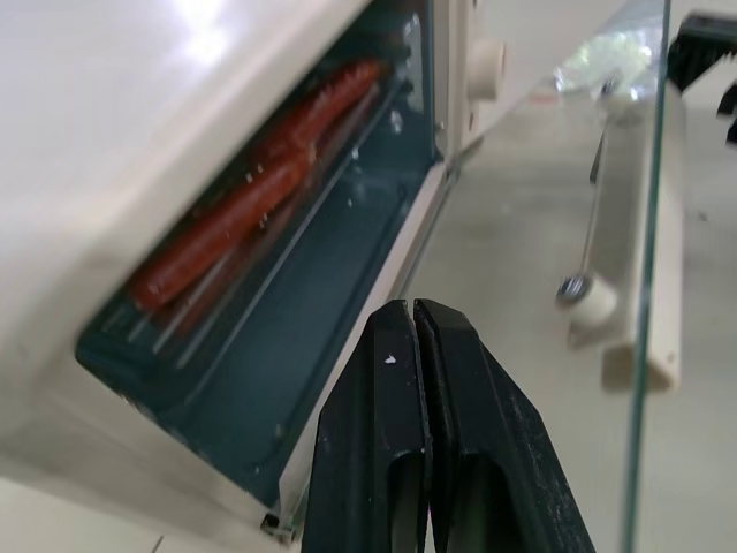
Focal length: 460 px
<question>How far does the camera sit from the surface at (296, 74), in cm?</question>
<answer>11.3</answer>
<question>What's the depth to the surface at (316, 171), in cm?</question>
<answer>21.2</answer>
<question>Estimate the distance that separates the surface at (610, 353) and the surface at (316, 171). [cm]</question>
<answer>14.7</answer>
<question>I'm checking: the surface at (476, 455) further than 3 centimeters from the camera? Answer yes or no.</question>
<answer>Yes.</answer>
